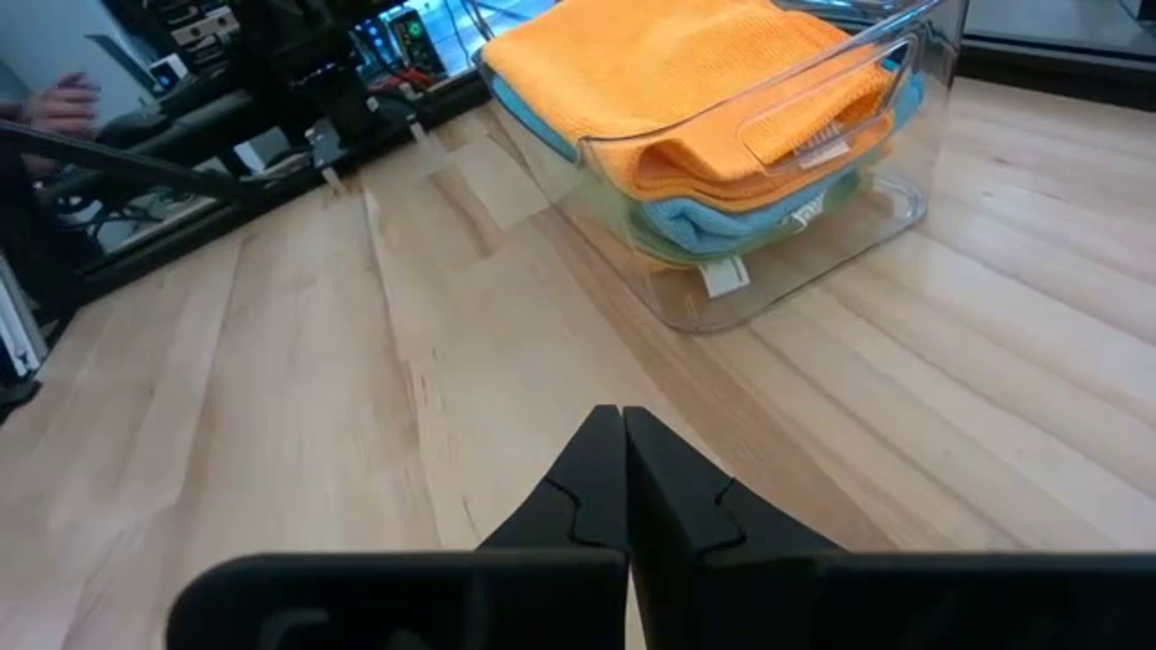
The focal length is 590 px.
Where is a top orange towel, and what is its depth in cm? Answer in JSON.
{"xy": [620, 65], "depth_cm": 34.7}
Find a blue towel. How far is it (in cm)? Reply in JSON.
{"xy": [705, 228], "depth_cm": 25.7}
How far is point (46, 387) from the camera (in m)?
0.514
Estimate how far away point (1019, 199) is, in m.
0.280
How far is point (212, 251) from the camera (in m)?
0.642
